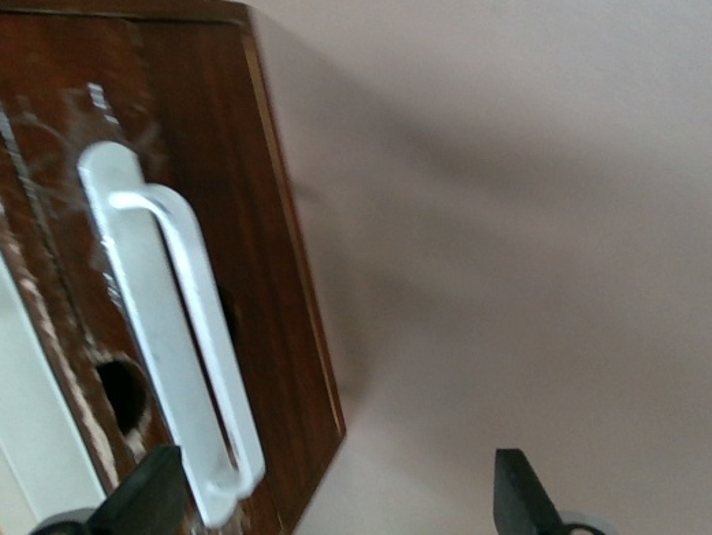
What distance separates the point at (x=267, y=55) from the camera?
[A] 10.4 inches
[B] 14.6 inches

B

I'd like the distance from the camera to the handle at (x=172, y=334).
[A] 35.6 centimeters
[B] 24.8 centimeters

B

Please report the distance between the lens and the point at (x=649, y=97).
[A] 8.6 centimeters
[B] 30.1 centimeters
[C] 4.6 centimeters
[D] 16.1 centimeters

B

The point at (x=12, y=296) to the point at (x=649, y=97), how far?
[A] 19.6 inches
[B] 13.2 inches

B

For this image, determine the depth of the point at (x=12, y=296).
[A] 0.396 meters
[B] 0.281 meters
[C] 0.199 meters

C

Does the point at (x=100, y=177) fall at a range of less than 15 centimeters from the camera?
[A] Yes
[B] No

B

